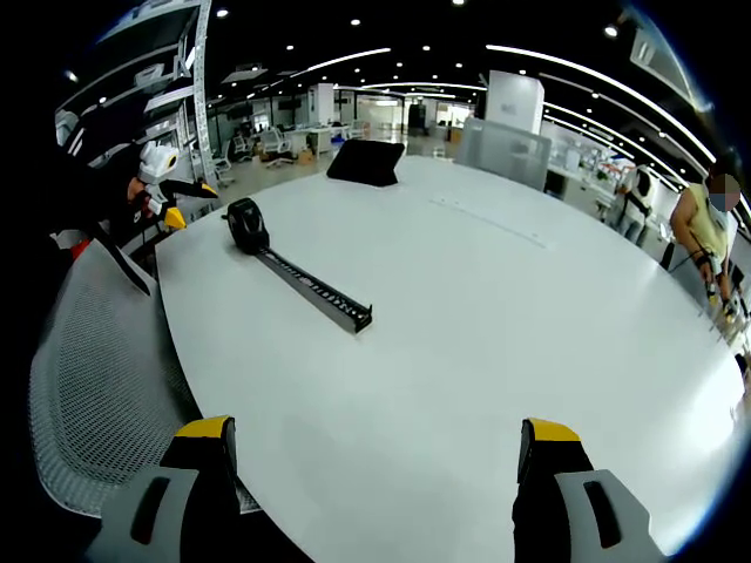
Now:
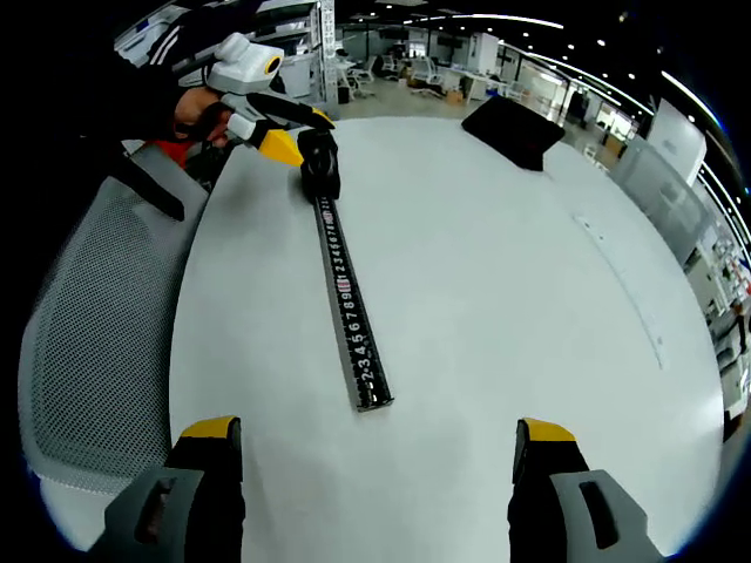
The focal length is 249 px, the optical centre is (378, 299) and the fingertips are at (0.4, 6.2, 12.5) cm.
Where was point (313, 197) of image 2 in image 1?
[253, 249]
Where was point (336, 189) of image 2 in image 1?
[266, 240]
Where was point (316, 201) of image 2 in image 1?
[256, 251]
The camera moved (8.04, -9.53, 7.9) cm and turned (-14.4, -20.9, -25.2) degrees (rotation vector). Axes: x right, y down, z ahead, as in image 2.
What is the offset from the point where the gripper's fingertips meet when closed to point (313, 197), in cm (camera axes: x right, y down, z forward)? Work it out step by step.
Match in image 1: (253, 249)
Lens distortion: too large to triangulate
Depth by eye ≈ 28.3 cm
Right of the camera ≈ -8.0 cm
Down from the camera ≈ -12.6 cm
From the fingertips = (right, down, depth) - fingertips = (-8.0, -12.6, 28.3) - (0.4, 6.2, 12.5) = (-8.4, -18.8, 15.8) cm
Is that point where the fingertips would close? no
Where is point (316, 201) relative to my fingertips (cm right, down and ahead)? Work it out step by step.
Match in image 1: (256, 251)
Lens distortion: too large to triangulate
Depth by eye ≈ 28.0 cm
Right of the camera ≈ -7.6 cm
Down from the camera ≈ -12.0 cm
From the fingertips = (right, down, depth) - fingertips = (-7.6, -12.0, 28.0) - (0.4, 6.2, 12.5) = (-8.0, -18.2, 15.5) cm
Is that point where the fingertips would close? no
